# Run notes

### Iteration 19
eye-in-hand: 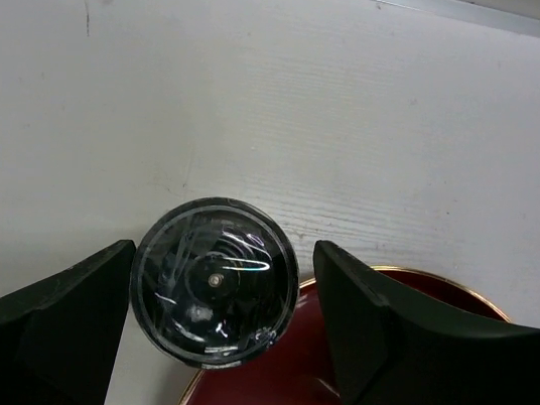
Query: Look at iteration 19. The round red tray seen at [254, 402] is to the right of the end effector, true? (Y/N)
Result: Y

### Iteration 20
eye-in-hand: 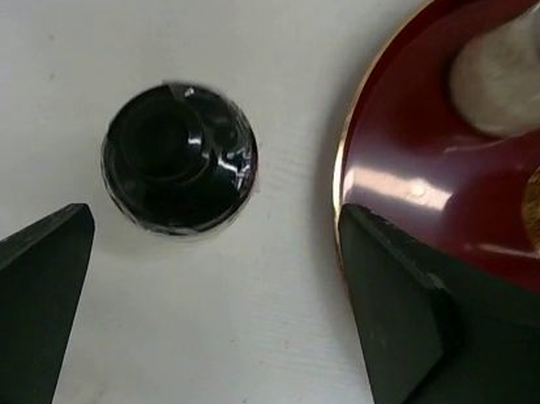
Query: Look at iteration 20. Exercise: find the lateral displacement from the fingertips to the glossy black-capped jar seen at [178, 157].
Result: Left by 1.2 cm
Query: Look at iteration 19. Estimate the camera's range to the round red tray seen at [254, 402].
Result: 26.8 cm
